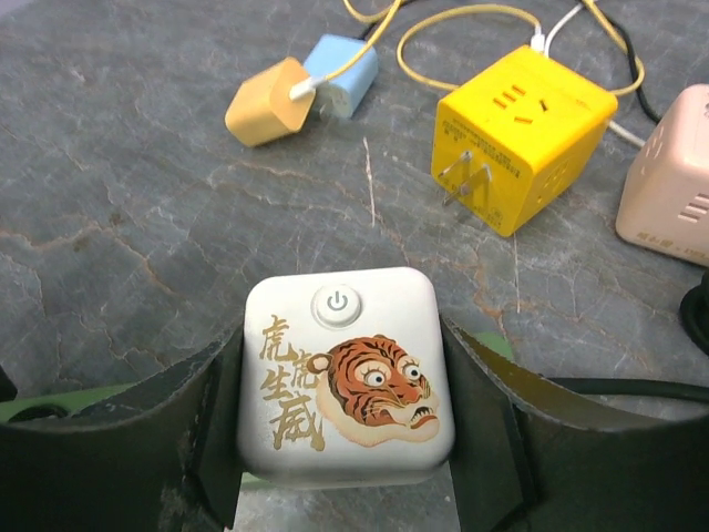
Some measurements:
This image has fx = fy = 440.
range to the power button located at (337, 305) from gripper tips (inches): 1.3
